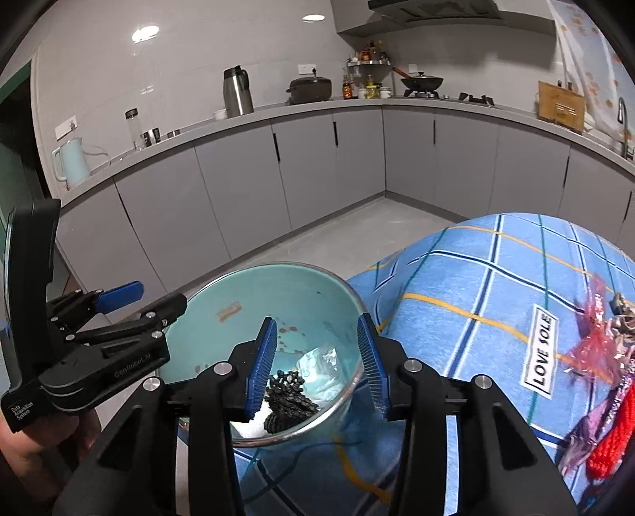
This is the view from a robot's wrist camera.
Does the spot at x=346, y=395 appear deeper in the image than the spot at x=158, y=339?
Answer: Yes
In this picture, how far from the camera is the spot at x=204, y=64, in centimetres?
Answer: 109.3 centimeters
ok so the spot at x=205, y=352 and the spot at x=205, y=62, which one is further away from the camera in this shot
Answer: The spot at x=205, y=62
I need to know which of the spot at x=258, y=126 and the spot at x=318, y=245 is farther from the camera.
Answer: The spot at x=318, y=245
